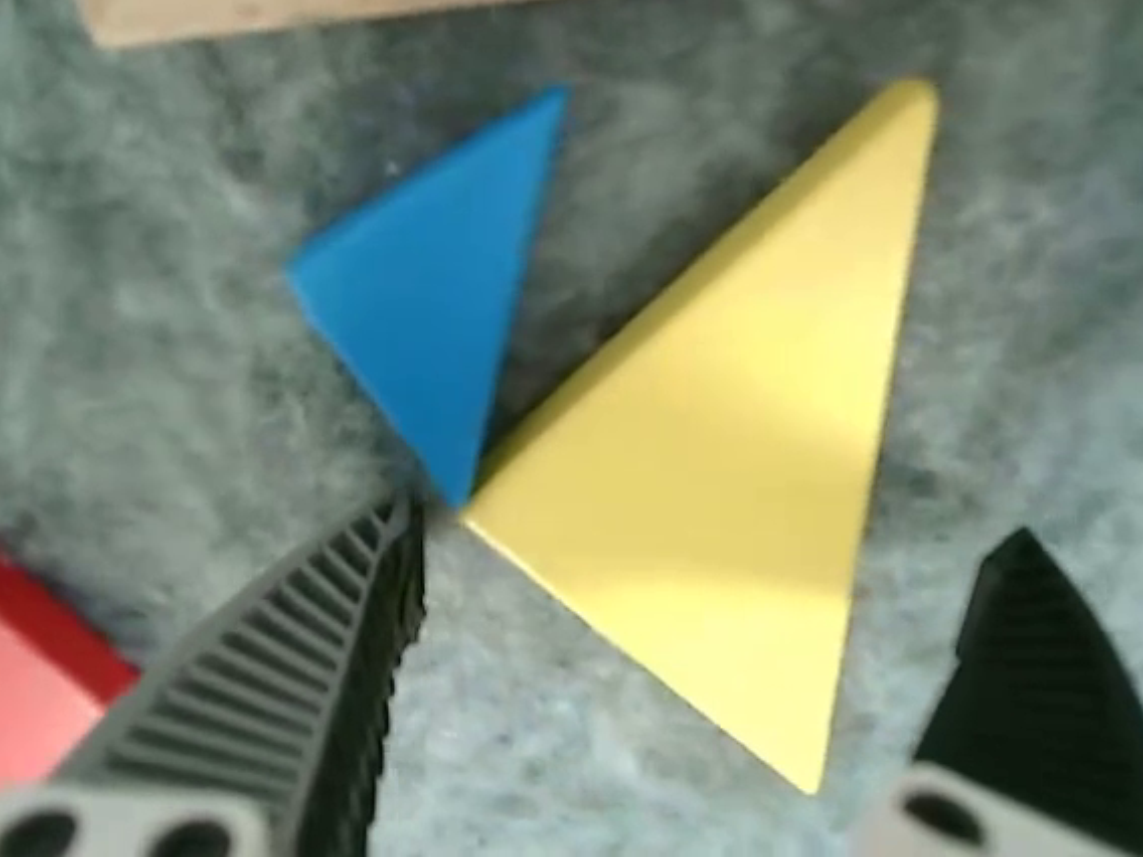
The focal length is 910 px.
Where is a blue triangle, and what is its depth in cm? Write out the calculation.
Position in the image: (437, 272)
Edge pixels: (304, 247), (515, 299)
Span in the image = sqrt((515 - 304)**2 + (299 - 247)**2) = 217 px
True span ~ 2.2 cm
Distance = focal length * true span / span in the image = 910 * 2.2 / 217 = 9.2 cm
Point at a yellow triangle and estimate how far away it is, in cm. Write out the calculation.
Position in the image: (729, 437)
Edge pixels: (563, 385), (880, 440)
Span in the image = sqrt((880 - 563)**2 + (440 - 385)**2) = 322 px
True span ~ 3.7 cm
Distance = focal length * true span / span in the image = 910 * 3.7 / 322 = 10.5 cm
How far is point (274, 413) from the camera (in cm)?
10.6
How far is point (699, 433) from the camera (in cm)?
10.3
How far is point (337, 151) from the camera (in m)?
0.094
